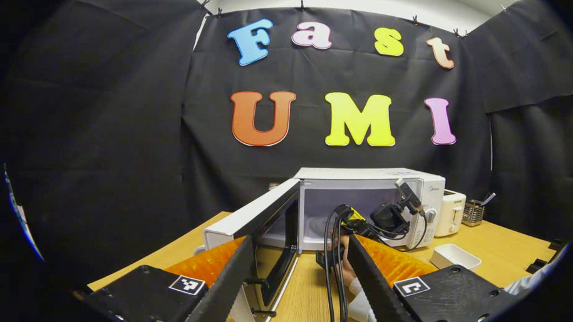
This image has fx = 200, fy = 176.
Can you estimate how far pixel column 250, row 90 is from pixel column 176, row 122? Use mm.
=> The vector from pixel column 176, row 122 to pixel column 250, row 90 has a length of 395 mm.
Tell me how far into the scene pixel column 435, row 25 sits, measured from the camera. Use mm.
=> Pixel column 435, row 25 lies at roughly 795 mm from the camera.
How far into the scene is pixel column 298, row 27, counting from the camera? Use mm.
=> The picture puts pixel column 298, row 27 at a depth of 894 mm.
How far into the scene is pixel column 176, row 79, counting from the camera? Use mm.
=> The picture puts pixel column 176, row 79 at a depth of 787 mm.
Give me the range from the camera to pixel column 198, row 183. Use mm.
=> The distance from the camera to pixel column 198, row 183 is 891 mm.
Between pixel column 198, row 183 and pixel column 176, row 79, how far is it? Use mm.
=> Pixel column 198, row 183 lies at a distance from pixel column 176, row 79 of about 578 mm.
